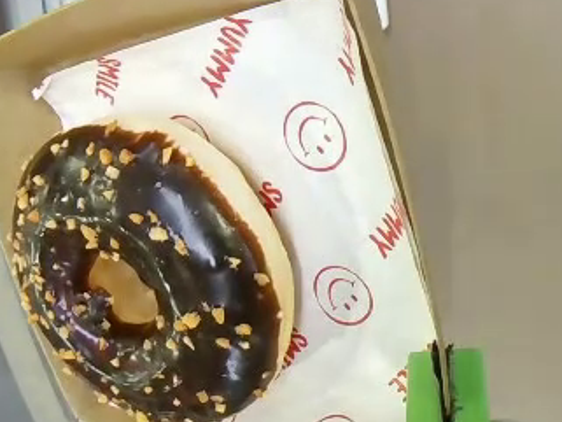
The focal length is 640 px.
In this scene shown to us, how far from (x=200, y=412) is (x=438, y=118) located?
1.100 ft

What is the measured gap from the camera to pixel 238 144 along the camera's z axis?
0.15m

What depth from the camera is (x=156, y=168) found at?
14.5 centimetres

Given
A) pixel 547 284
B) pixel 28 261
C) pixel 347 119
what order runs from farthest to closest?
pixel 547 284 > pixel 28 261 > pixel 347 119

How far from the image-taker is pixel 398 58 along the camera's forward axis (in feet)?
1.44

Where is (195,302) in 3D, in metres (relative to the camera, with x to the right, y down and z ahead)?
(-0.021, 0.022, 0.150)

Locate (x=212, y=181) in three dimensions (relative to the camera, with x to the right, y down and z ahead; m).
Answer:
(-0.016, -0.007, 0.145)

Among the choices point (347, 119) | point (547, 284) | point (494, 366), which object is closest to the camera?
point (347, 119)

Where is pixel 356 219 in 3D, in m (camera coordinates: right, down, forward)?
(0.018, 0.002, 0.151)

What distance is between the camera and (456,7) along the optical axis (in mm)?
415

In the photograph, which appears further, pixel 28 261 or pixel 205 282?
pixel 28 261

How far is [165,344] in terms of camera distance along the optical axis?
0.526ft

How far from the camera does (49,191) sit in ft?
0.53

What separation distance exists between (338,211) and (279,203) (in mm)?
15

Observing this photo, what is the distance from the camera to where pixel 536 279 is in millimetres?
477

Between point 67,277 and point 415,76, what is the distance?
0.34 metres

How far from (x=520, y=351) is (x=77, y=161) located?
0.45 meters

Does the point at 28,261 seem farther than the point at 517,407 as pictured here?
No

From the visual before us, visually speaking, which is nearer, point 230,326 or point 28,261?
point 230,326

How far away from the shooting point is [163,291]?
153 mm

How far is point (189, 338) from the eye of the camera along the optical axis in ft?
0.51

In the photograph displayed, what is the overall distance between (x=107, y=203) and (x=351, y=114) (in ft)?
0.20

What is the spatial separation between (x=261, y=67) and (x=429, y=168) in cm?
33.9
